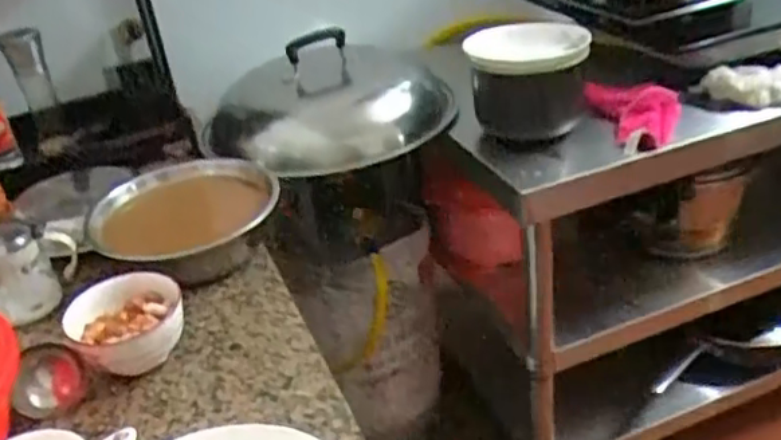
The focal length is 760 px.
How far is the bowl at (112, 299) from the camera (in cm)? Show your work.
Edge pixels: (61, 323), (184, 323)
Real size ≈ 12.4 cm
Size in the image = 184 - 61 = 123 px
Depth = focal length · real size / size in the image = 760 · 12.4 / 123 = 76.6 cm
